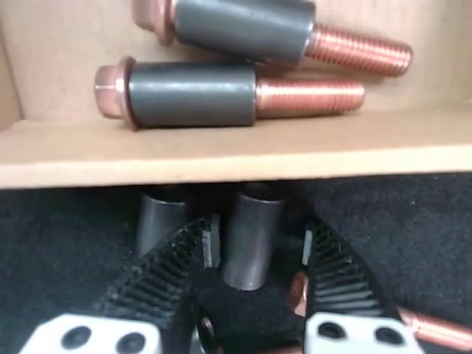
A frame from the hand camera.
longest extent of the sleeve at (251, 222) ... 1.6 in
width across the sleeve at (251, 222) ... 0.7 in
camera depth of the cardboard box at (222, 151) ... 3.2 in
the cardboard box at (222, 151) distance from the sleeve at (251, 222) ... 1.6 in
